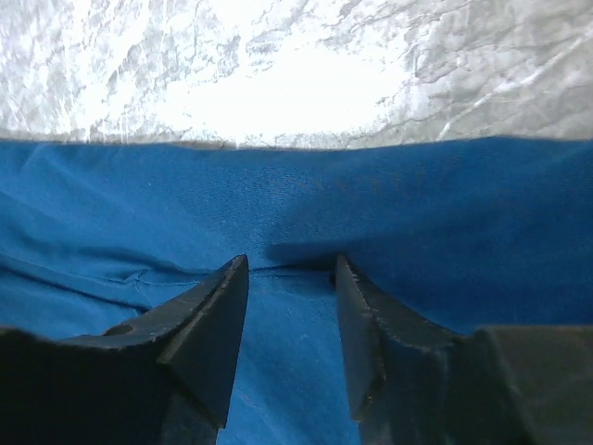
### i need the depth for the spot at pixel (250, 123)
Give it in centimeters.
Close to 17.3 centimeters.

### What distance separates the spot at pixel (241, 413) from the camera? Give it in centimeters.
Depth: 22.0 centimeters.

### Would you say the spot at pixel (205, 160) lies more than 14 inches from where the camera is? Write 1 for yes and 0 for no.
0

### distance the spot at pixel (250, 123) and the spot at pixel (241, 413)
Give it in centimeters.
roughly 17.0 centimeters

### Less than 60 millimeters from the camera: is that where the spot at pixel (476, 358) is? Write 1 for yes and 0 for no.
1

